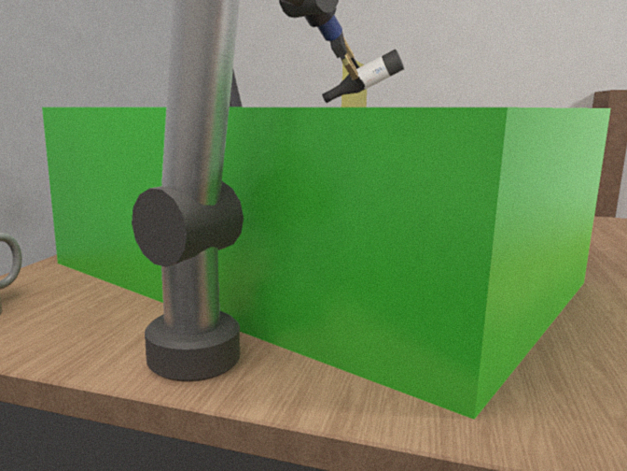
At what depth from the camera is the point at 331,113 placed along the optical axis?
410 mm

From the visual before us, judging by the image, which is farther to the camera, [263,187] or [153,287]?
[153,287]

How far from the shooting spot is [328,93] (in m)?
1.480

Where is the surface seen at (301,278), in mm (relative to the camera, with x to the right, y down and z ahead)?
(-11, 38, 459)

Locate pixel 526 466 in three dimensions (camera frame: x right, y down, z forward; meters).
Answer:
(0.134, 0.146, 0.339)

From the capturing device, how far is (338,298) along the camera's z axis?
43.9cm

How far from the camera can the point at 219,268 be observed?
520mm

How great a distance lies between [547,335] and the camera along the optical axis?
53.8cm

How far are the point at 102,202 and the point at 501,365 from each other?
481mm

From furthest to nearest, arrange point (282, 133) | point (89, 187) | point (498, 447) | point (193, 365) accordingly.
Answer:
point (89, 187)
point (282, 133)
point (193, 365)
point (498, 447)

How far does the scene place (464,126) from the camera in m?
0.353

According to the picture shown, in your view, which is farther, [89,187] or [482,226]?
[89,187]

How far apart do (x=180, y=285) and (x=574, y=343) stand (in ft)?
1.244

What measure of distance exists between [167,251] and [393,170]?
0.183m

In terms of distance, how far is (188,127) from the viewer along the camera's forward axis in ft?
1.244

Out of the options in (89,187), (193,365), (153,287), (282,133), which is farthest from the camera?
(89,187)

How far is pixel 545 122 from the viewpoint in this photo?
1.363 ft

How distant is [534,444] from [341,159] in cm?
24.2

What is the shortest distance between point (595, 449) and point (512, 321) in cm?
10.6

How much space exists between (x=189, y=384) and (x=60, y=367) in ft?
0.394

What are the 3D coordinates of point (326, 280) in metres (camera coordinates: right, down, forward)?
(0.010, 0.038, 0.443)

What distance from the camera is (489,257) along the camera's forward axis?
0.359 meters

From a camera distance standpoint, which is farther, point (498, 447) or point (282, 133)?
point (282, 133)
